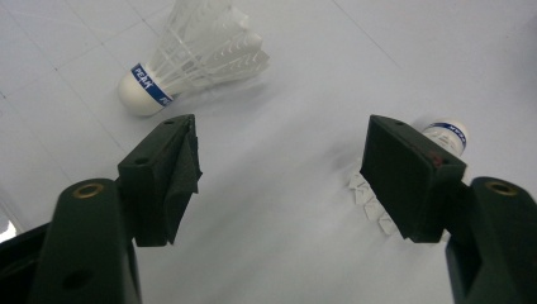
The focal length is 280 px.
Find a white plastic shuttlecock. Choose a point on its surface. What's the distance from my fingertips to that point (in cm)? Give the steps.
Where the fingertips would meet: pixel (280, 140), depth ≈ 10.8 cm
White plastic shuttlecock: pixel (209, 53), depth ≈ 13.7 cm
Ahead = object depth − fingertip depth = 13.7 − 10.8 = 2.9 cm
Right of the fingertips ≈ -3.4 cm
Down from the fingertips ≈ -4.4 cm
Straight-line distance = √(ahead² + right² + down²) = √(2.9² + (-3.4)² + (-4.4)²) = 6.3 cm
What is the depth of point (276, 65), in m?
0.186
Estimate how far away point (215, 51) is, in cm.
13.6
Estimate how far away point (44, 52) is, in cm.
16.4
